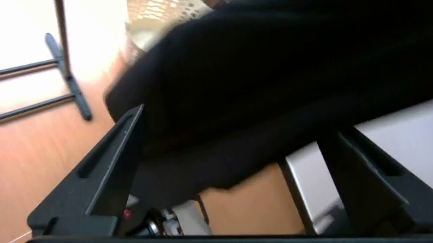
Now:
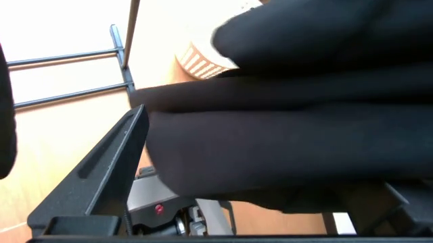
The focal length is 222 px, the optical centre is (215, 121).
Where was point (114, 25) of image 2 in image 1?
[48, 34]
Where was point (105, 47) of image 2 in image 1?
[43, 58]
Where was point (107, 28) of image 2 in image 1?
[41, 37]
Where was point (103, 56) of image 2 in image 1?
[44, 68]
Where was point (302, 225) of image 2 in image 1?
[272, 203]
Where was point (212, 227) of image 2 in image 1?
[185, 222]
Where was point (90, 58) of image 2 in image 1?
[27, 72]
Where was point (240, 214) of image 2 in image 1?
[212, 204]
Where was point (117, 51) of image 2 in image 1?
[57, 62]
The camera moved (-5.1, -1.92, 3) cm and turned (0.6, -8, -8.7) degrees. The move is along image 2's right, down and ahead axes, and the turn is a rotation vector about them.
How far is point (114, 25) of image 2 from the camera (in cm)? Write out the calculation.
Same point in image 1: (48, 34)
Lens distortion: small
Without the rotation = (48, 34) rotated by (-0.6, 8, 8.7) degrees = (106, 24)
Shift in x = 106 − 114 = -8 px, too small to triangulate
Depth by eye ≈ 98.0 cm
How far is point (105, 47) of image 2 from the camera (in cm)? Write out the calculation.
Same point in image 1: (43, 58)
Lens distortion: small
Without the rotation = (43, 58) rotated by (-0.6, 8, 8.7) degrees = (98, 45)
Shift in x = 98 − 105 = -7 px, too small to triangulate
Depth by eye ≈ 98.8 cm
